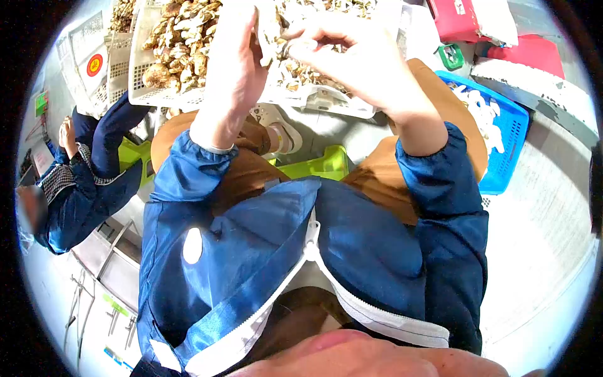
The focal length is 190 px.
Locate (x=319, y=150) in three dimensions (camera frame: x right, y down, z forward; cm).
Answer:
(3.0, -16.3, 80.4)

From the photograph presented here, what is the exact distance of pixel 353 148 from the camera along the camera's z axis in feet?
2.62

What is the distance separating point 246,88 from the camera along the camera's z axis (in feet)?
0.59

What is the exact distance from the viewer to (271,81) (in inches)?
16.03

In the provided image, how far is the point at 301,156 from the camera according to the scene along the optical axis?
0.84 m

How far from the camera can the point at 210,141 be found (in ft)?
0.68

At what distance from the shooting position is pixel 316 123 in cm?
73.7

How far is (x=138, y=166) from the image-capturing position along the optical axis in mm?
716

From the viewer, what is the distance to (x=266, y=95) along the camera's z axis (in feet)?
1.35

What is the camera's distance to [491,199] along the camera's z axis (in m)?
0.64
